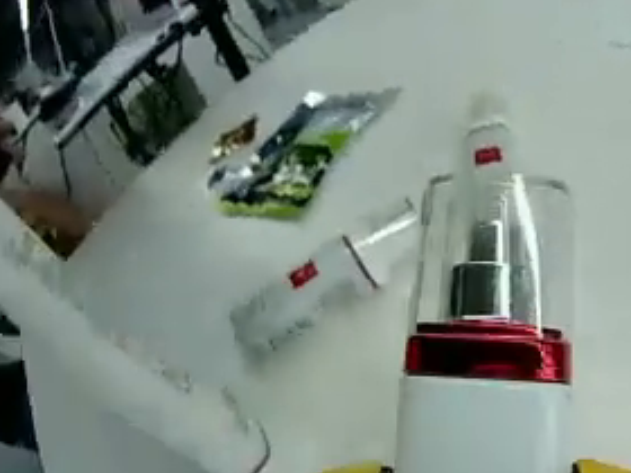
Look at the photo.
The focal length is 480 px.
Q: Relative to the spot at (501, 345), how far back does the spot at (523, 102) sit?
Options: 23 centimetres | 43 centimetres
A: 23 centimetres
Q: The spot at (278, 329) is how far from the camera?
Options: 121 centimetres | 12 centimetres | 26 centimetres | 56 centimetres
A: 26 centimetres
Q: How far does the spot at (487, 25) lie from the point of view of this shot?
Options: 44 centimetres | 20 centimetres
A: 44 centimetres
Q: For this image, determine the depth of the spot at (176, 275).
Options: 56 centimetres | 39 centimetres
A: 39 centimetres
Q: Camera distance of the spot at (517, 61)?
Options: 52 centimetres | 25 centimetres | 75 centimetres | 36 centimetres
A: 36 centimetres
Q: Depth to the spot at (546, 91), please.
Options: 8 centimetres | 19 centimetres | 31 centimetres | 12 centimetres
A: 31 centimetres
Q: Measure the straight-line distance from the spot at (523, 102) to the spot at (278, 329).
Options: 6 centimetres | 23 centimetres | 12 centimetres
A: 23 centimetres
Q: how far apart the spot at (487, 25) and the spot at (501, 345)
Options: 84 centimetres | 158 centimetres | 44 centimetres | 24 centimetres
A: 44 centimetres
